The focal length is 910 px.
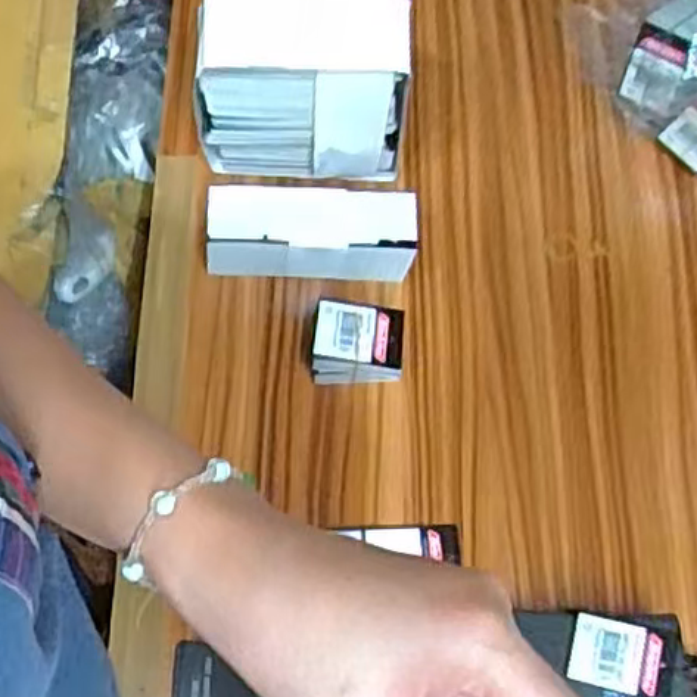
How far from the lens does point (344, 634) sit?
0.806 feet

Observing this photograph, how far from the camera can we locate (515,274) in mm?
607

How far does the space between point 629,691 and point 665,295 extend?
0.850ft

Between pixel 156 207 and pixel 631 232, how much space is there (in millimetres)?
305

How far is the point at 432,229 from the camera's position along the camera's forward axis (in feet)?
1.984

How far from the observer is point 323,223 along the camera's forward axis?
0.541 metres

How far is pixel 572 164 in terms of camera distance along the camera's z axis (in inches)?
25.32

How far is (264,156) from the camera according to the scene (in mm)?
585

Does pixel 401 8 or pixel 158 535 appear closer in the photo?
pixel 158 535

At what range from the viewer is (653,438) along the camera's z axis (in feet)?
1.950

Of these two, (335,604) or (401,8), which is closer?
(335,604)

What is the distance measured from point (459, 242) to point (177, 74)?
0.259 metres

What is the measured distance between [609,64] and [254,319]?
0.299 m

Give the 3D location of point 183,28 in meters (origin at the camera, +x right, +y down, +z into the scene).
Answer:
(-0.126, -0.237, 0.701)

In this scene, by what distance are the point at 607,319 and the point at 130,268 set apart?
33.9cm

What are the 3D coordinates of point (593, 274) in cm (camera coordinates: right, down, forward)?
(15.1, -4.4, 61.1)

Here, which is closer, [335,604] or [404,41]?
[335,604]

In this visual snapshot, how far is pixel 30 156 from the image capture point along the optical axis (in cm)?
57.7

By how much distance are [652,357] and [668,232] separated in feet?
0.278

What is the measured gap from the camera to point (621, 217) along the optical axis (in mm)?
629

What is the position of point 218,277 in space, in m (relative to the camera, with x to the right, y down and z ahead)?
(-0.083, -0.044, 0.578)

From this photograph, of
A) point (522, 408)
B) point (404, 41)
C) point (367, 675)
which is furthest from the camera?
point (522, 408)

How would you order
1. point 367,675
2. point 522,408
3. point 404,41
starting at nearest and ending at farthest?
point 367,675 → point 404,41 → point 522,408
